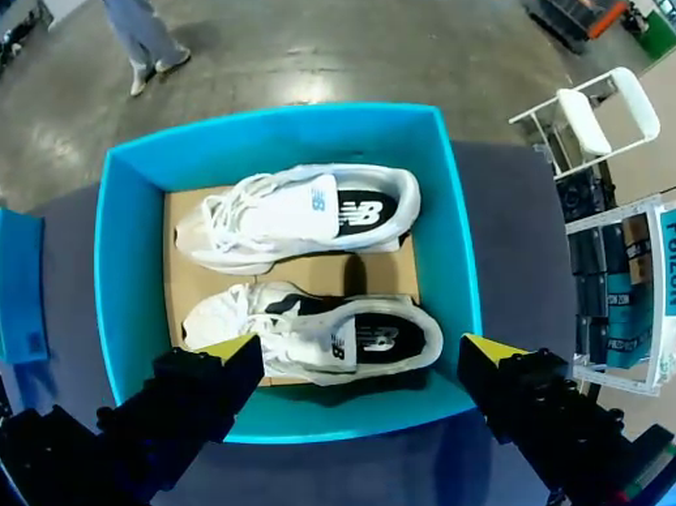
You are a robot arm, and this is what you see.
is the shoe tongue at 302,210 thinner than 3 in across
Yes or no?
yes
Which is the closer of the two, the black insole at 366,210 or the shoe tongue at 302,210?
shoe tongue
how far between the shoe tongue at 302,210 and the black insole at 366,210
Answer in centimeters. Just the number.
8.6
